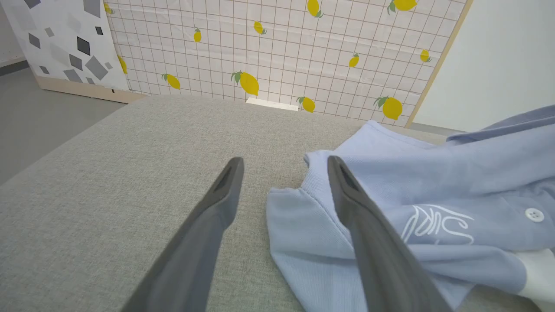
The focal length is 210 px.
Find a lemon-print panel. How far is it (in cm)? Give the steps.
Pixel: (282, 52)
Endpoints: (125, 63), (438, 63)
Size in the image = 438 - 125 = 313 px
Actual size ~ 123.4 cm
Distance = focal length * actual size / size in the image = 210 * 123.4 / 313 = 82.8 cm
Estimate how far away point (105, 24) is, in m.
0.797
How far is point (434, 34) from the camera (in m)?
0.683
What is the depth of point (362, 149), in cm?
28.8
